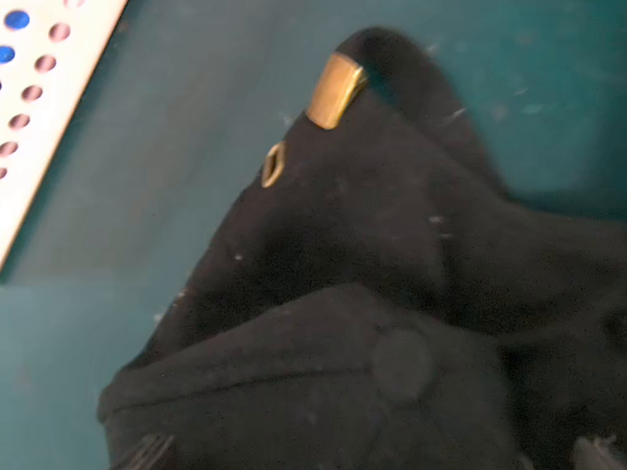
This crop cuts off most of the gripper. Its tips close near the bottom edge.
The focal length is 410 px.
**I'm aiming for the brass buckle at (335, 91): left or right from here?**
left

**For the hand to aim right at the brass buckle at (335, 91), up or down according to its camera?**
up

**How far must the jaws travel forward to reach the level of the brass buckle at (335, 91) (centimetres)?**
7.8

